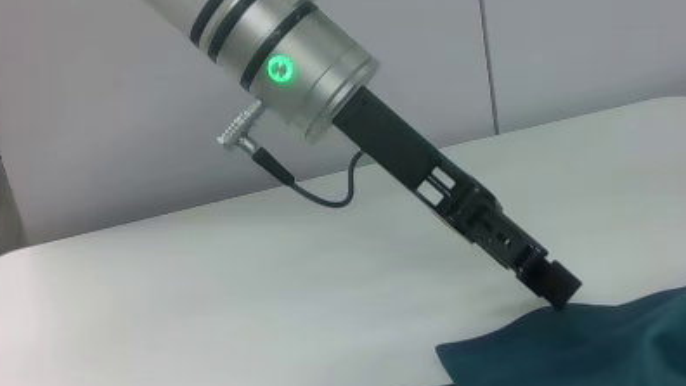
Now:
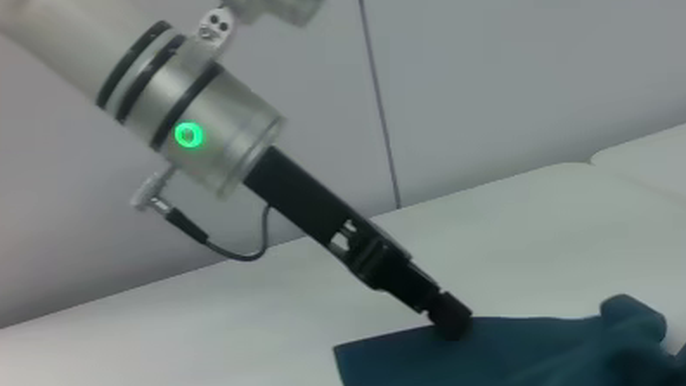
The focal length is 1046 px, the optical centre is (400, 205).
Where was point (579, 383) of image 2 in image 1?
out of view
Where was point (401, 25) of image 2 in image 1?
out of view
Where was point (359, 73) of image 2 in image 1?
out of view
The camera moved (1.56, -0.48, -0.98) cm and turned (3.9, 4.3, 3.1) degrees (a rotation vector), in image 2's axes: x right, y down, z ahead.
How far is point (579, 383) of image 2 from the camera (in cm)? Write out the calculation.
Match in image 1: out of view, so can't triangulate
Depth by eye ~ 52.3 cm
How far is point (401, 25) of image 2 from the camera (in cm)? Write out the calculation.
Match in image 1: out of view, so can't triangulate
Depth by eye ~ 88.5 cm
